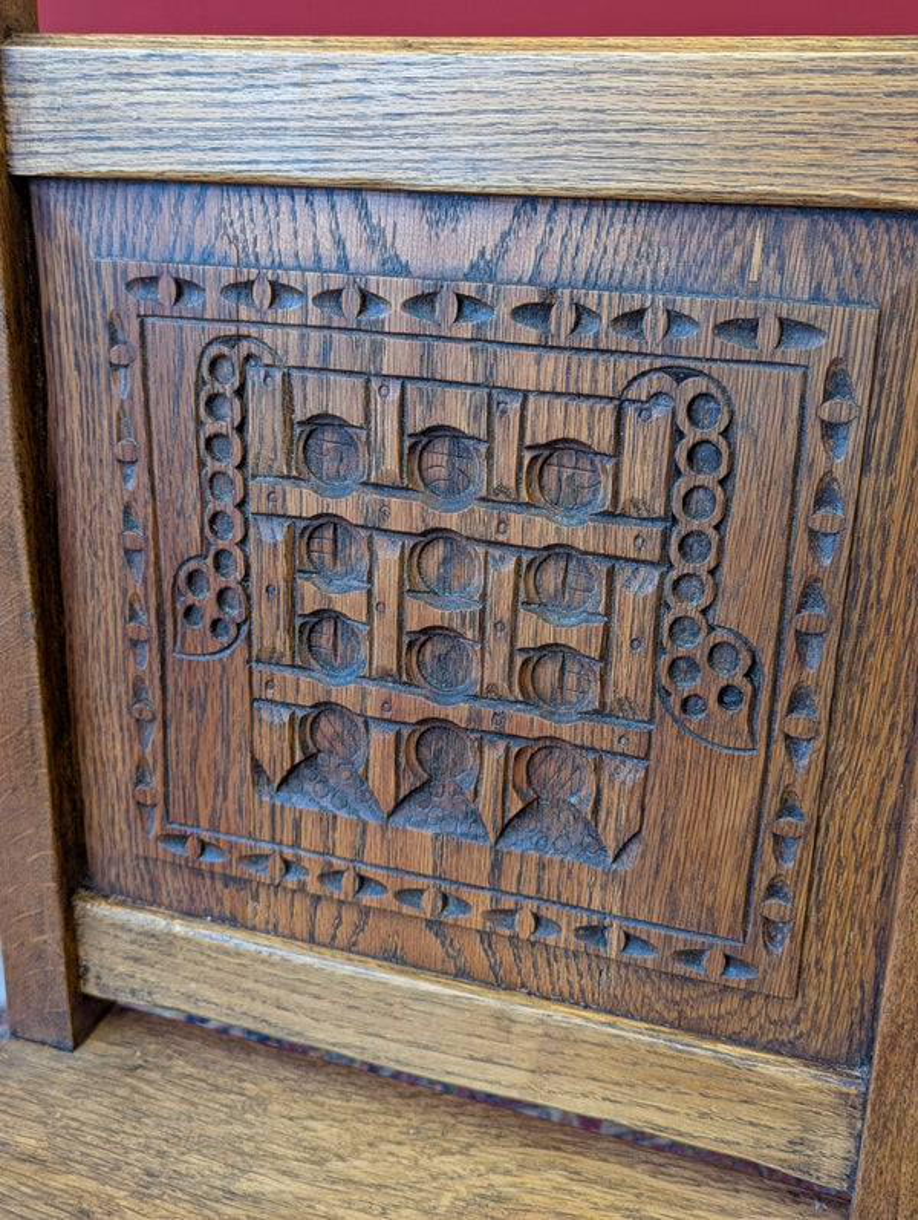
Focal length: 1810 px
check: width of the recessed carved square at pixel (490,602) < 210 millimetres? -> no
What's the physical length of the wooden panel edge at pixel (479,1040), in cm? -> ~38.7 centimetres
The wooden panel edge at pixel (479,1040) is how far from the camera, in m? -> ~0.876 metres
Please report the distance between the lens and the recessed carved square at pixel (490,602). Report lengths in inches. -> ~32.4 inches
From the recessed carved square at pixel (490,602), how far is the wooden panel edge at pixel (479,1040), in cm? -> ~21.8 centimetres
